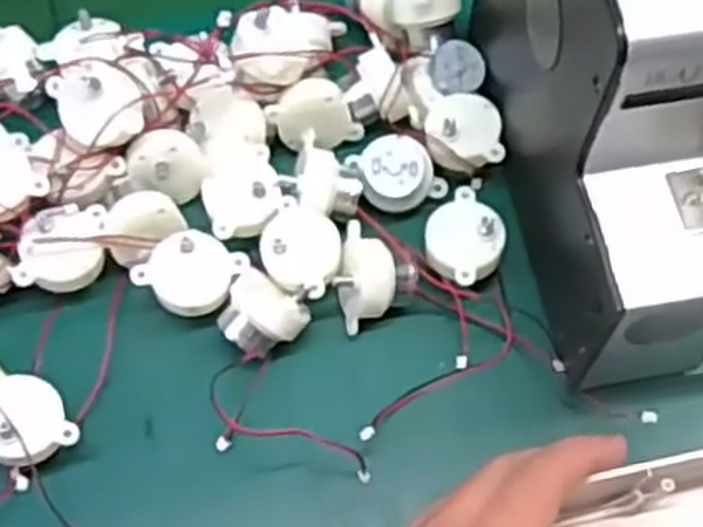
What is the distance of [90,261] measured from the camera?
15.36 inches

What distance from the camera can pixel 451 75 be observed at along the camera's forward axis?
42.9 centimetres

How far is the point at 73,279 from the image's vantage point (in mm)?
388

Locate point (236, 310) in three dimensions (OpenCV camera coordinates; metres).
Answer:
(-0.045, 0.019, 0.378)

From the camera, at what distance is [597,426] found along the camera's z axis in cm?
38.6

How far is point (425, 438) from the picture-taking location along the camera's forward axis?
1.275ft

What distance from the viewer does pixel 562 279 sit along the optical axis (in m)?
0.376

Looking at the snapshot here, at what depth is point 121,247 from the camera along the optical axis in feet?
1.301

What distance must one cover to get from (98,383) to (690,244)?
0.231 m

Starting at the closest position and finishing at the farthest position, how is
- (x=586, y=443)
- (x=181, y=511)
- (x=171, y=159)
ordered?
1. (x=586, y=443)
2. (x=181, y=511)
3. (x=171, y=159)

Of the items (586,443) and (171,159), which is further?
(171,159)

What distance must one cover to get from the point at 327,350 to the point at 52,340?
4.39 inches

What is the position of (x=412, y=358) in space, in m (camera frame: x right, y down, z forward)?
(0.025, 0.039, 0.395)

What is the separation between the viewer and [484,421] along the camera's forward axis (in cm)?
39.4

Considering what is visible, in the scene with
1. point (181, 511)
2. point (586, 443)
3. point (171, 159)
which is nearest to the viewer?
point (586, 443)

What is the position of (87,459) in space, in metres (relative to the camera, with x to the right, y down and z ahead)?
(-0.102, 0.076, 0.372)

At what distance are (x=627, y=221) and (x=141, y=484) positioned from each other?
20.6 centimetres

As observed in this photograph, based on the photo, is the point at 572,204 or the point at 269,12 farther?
the point at 269,12

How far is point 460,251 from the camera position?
391 millimetres

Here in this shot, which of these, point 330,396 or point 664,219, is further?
point 330,396

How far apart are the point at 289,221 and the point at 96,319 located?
89 mm

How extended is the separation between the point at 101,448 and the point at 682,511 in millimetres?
227

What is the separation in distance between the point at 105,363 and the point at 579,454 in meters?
0.191
